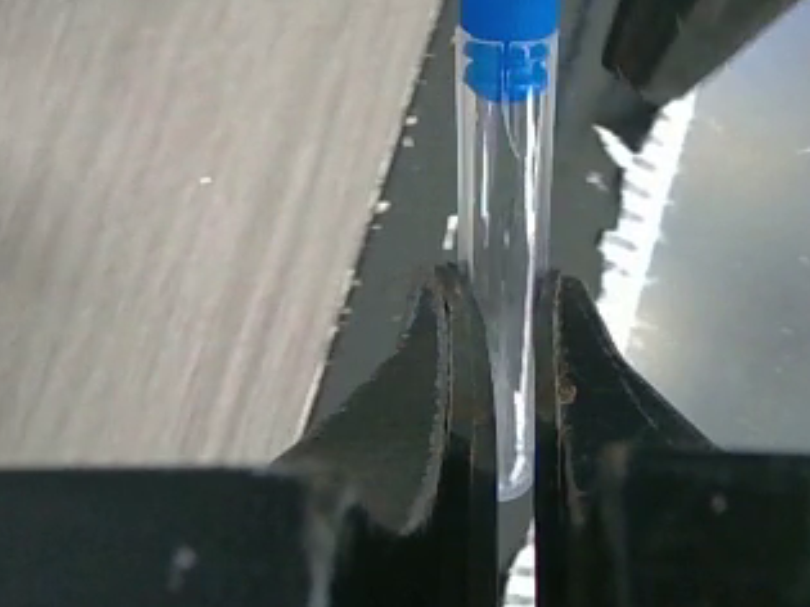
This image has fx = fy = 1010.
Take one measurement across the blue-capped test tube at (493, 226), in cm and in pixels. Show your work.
Real span ≈ 1.2 cm
Opposite edges: (458, 225), (546, 229)
Apparent span = √((546 - 458)² + (229 - 225)²) = 88 px
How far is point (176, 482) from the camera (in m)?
0.034
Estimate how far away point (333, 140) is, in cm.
33.0
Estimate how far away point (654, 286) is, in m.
0.421
